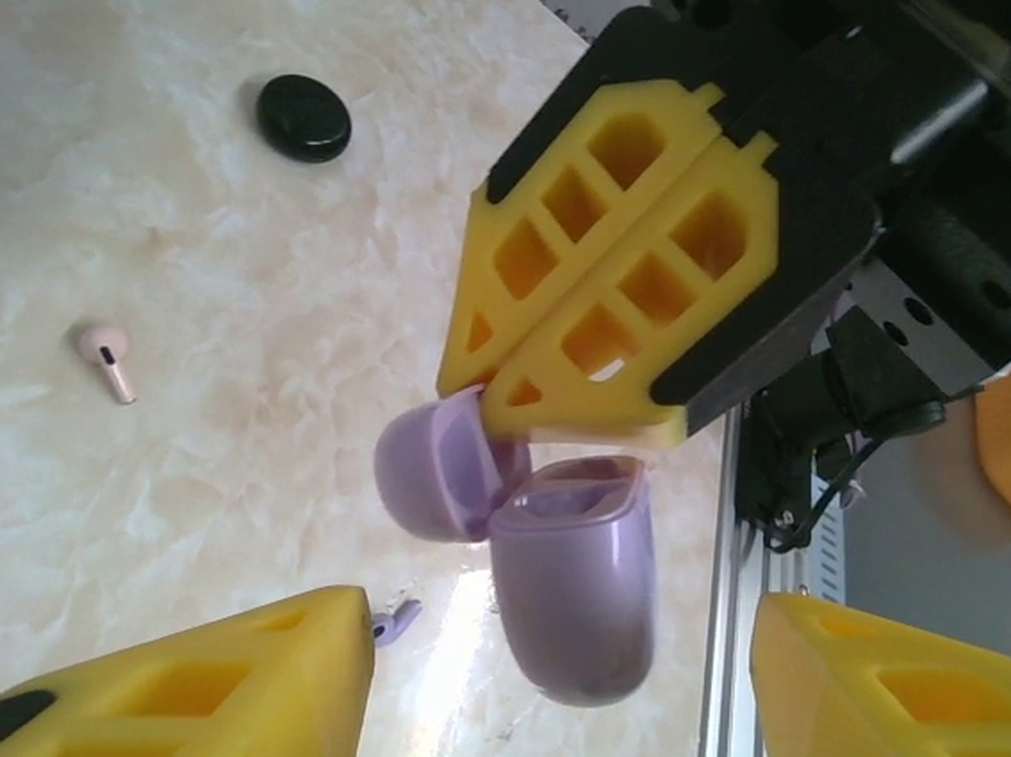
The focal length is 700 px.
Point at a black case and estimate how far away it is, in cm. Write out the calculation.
Pixel: (305, 114)
Opposite edges: (257, 119), (350, 119)
Span in the image = 350 - 257 = 93 px
Actual span ≈ 4.7 cm
Depth = focal length * actual span / span in the image = 700 * 4.7 / 93 = 35.4 cm
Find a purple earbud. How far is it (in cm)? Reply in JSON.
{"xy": [396, 613], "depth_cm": 31.0}
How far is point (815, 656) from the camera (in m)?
0.072
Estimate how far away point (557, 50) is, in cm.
56.2
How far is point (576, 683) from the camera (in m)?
0.095
